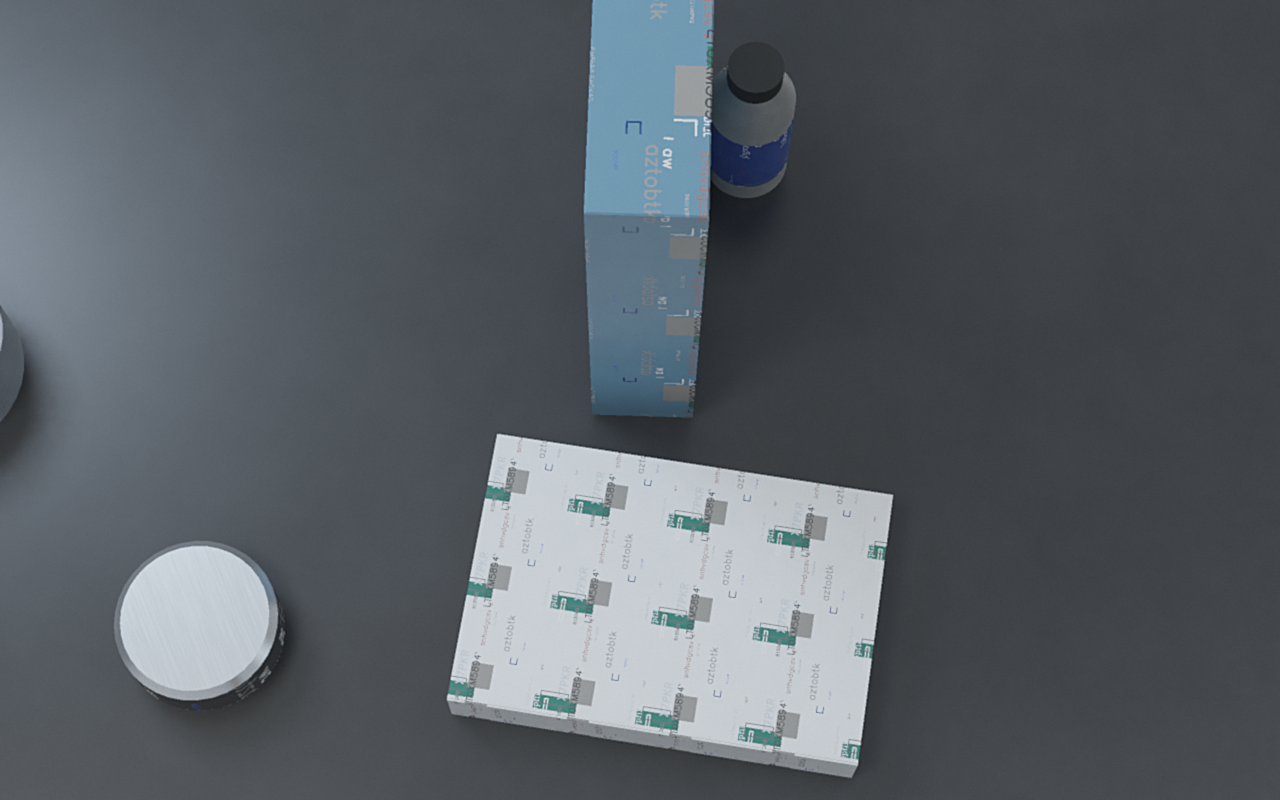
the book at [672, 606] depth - 1.23 m.
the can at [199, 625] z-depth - 1.22 m.
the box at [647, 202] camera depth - 1.04 m.
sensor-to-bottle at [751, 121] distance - 1.26 m.
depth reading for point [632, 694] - 1.21 m.
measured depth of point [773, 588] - 1.23 m.
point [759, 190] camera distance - 1.34 m.
